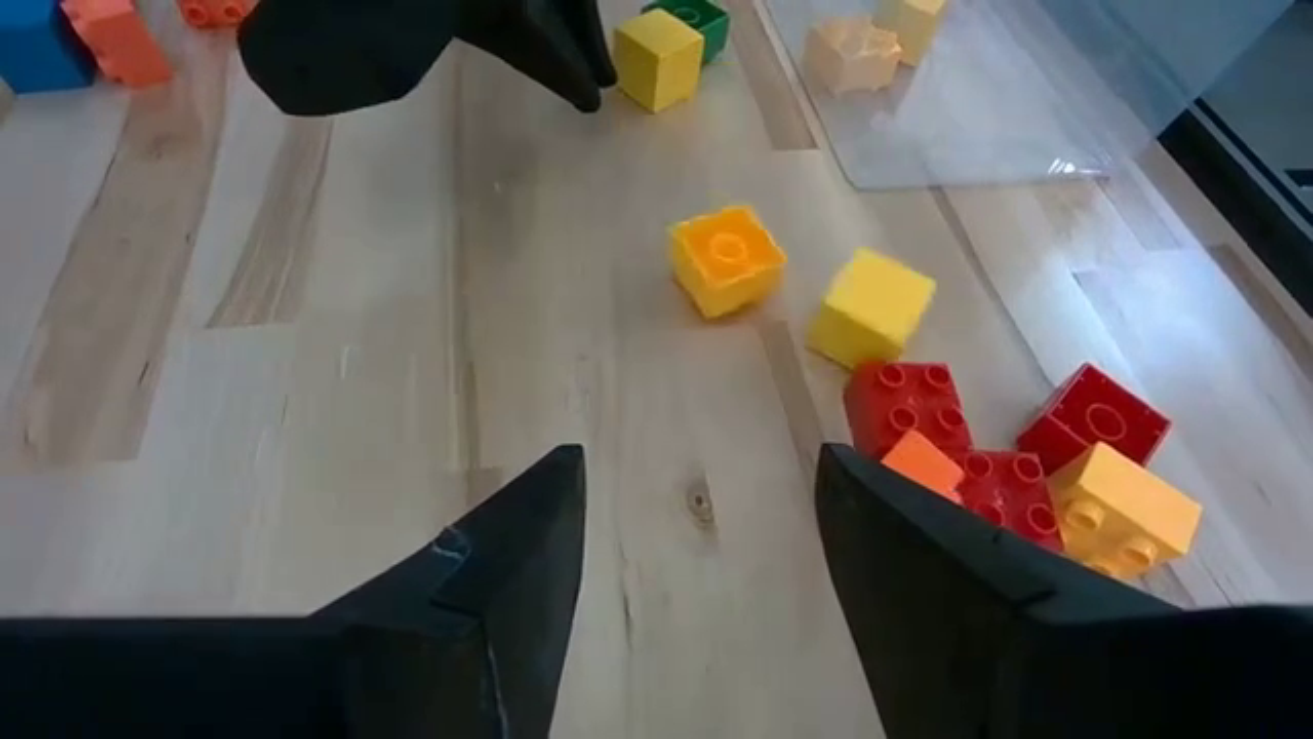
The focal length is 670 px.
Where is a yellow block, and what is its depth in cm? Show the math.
Location: (727, 257)
Edge pixels: (677, 279), (772, 240)
Size in pixels = √((772 - 677)² + (279 - 240)²) = 103 px
Actual size ≈ 3.8 cm
Depth = focal length × actual size / size in pixels = 670 × 3.8 / 103 = 24.7 cm
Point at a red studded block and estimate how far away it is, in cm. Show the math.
Location: (899, 393)
Edge pixels: (845, 413), (959, 402)
Size in pixels = √((959 - 845)² + (413 - 402)²) = 115 px
Actual size ≈ 3.6 cm
Depth = focal length × actual size / size in pixels = 670 × 3.6 / 115 = 21.0 cm
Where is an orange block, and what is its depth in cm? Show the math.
Location: (913, 458)
Edge pixels: (895, 445), (959, 481)
Size in pixels = √((959 - 895)² + (481 - 445)²) = 73 px
Actual size ≈ 2.0 cm
Depth = focal length × actual size / size in pixels = 670 × 2.0 / 73 = 18.4 cm
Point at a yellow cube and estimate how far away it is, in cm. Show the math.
Location: (864, 325)
Edge pixels: (845, 363), (896, 262)
Size in pixels = √((896 - 845)² + (363 - 262)²) = 113 px
Actual size ≈ 3.9 cm
Depth = focal length × actual size / size in pixels = 670 × 3.9 / 113 = 23.1 cm
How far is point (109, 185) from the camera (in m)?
0.27
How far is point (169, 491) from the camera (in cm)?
20.0
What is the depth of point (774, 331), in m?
0.25
